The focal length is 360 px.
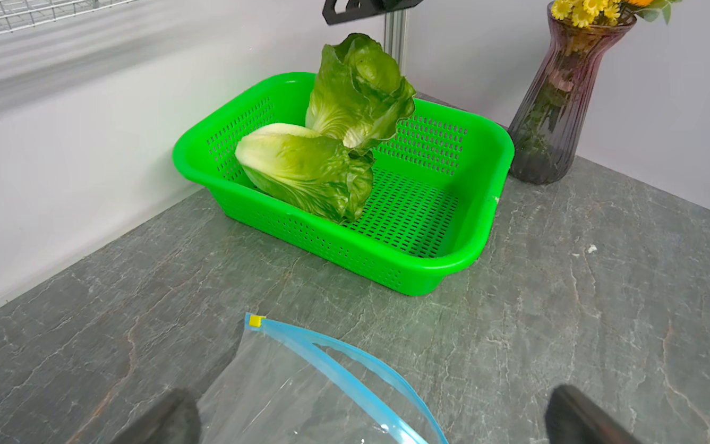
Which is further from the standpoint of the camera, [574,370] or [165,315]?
[165,315]

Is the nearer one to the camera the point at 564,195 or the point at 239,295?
the point at 239,295

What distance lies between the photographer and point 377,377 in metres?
0.338

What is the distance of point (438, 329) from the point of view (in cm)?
37.8

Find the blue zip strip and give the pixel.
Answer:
(367,400)

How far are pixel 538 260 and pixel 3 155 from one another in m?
0.610

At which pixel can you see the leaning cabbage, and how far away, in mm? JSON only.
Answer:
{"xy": [359, 89], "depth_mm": 409}

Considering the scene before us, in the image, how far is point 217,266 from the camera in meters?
0.436

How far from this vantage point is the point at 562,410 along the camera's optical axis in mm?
90

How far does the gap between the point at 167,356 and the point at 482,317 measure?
0.325 m

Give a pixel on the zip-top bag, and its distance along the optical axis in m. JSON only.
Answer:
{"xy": [292, 443], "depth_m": 0.312}

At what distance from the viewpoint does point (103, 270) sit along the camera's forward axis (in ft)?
1.429

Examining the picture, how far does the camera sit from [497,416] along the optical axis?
0.321 metres

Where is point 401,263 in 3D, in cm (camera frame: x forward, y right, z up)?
(32.0, 4.2, -3.4)

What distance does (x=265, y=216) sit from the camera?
41.3 centimetres

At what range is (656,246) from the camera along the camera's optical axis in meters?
0.447

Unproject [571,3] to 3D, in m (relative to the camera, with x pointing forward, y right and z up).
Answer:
(0.372, 0.235, 0.223)

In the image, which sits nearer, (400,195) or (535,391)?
(535,391)

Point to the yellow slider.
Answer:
[255, 321]

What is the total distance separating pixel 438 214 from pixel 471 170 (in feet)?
0.240

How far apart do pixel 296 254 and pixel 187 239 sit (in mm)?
143

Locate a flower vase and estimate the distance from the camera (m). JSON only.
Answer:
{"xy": [563, 101], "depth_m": 0.457}
